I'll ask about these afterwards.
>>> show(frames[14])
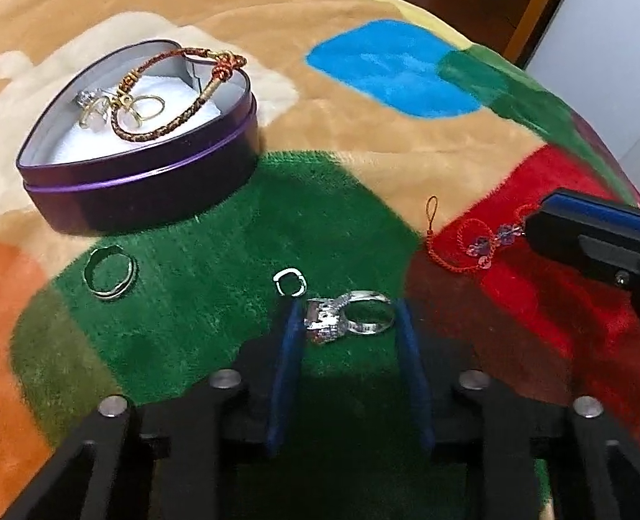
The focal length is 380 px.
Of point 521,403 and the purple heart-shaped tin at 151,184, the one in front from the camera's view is point 521,403.
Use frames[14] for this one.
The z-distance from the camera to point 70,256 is 5.1 inches.
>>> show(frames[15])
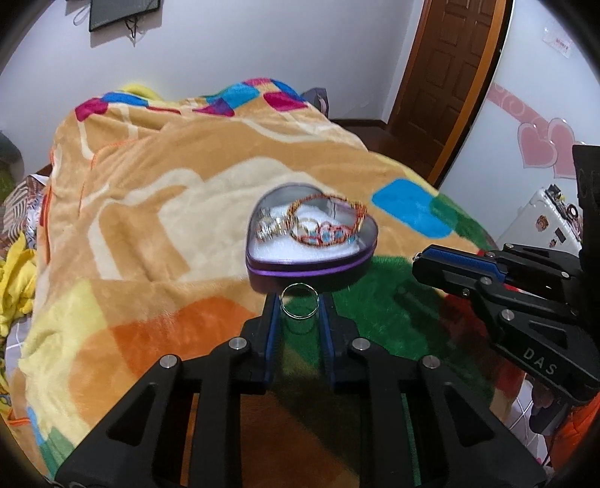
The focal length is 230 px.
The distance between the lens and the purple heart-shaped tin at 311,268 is 5.7 inches.
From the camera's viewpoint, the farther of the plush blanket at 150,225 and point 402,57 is point 402,57.
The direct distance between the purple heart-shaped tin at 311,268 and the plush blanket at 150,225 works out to 6.0 inches.
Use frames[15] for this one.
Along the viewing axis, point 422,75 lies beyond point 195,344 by 47.7 inches.
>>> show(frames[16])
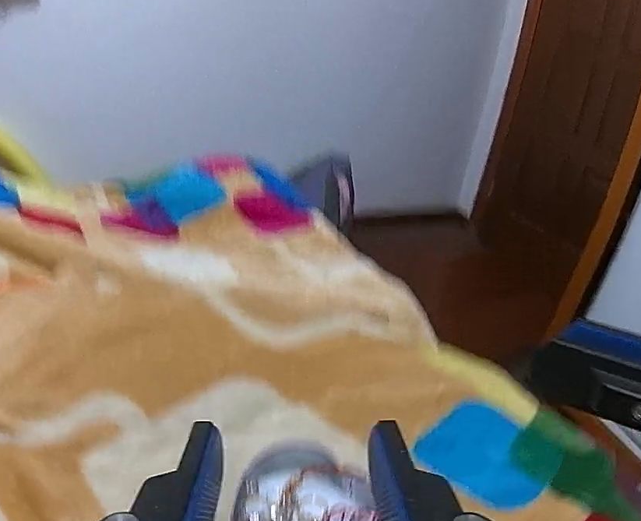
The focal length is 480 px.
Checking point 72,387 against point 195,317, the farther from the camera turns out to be point 195,317.
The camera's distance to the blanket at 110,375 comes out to 12.3 inches.
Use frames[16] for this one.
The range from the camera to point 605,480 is 12.5 inches.
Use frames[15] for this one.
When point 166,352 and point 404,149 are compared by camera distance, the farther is point 404,149.
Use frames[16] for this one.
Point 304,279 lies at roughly 26.2 inches from the camera.
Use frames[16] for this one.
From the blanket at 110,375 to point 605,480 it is 15.9 inches.
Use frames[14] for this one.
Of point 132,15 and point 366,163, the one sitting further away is point 132,15.
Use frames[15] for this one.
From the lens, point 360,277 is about 6.7 inches away.
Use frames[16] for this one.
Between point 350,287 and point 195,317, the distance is 12.4 inches.
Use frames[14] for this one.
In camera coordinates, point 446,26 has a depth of 9.9 inches.
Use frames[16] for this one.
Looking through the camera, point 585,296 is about 45.3 inches away.
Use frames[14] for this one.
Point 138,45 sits 6.2 inches from the camera.
